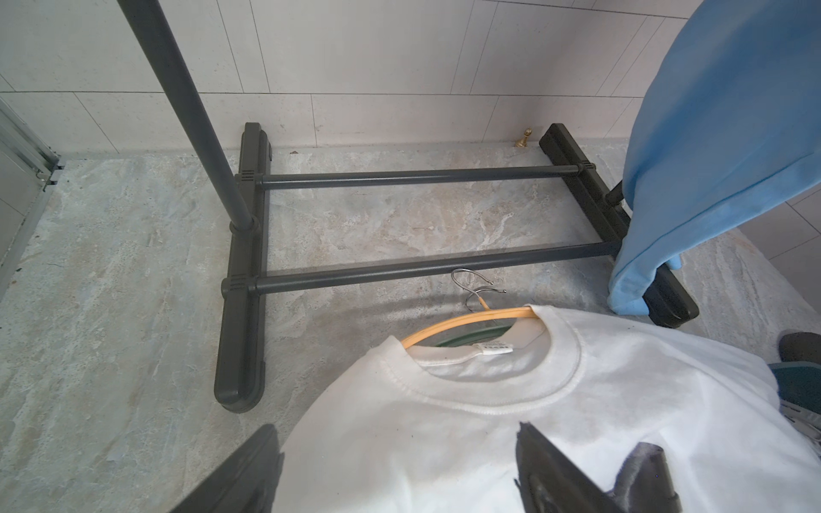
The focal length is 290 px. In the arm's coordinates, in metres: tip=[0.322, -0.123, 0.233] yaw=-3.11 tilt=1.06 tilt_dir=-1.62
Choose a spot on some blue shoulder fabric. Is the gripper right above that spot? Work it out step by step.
Blue shoulder fabric: pixel (725, 140)
Where the gripper would land: (367, 459)
Gap right in the picture ≈ 0.287 m
Gap up in the picture ≈ 0.213 m
Picture right, in the arm's axes = (cos(yaw), sin(yaw)) = (cos(-3.11), sin(-3.11)) = (-1.000, -0.032)
Picture up, in the arm's axes = (-sin(yaw), cos(yaw)) = (0.032, -1.000)
Move = gap right · picture right + gap up · picture up = 0.287 · (-1.000, -0.032) + 0.213 · (0.032, -1.000) = (-0.280, -0.222) m
Target = tip + move = (0.322, -0.123) + (-0.280, -0.222) = (0.042, -0.345) m
Length of the move = √((-0.280)² + (-0.222)²) = 0.357 m
Lined up (within 0.02 m)? 0.357 ≥ 0.02, so no
